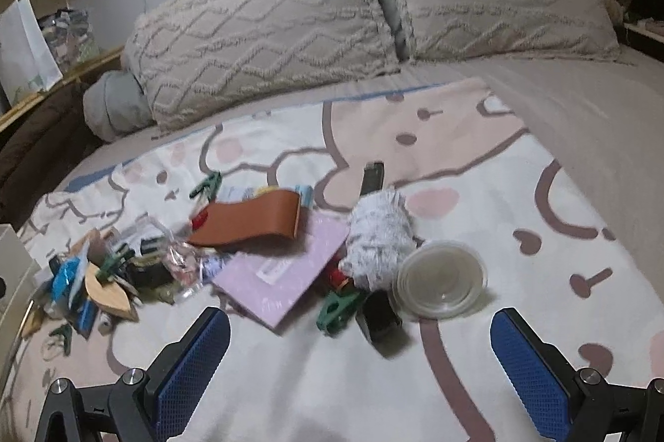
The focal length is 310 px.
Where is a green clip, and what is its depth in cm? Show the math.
Pixel: (336, 310)
Edge pixels: (320, 330), (351, 292)
Size in pixels = sqrt((351 - 320)^2 + (330 - 292)^2) = 49 px
Real size: about 3.2 cm
Distance from the camera = focal length * real size / size in pixels = 310 * 3.2 / 49 = 20.2 cm
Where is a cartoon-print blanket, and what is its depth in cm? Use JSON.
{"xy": [458, 158], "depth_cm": 29.3}
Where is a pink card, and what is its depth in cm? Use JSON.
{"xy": [284, 270], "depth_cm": 20.4}
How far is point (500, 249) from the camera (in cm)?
19.7
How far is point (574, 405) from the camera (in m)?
0.053
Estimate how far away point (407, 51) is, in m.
0.660
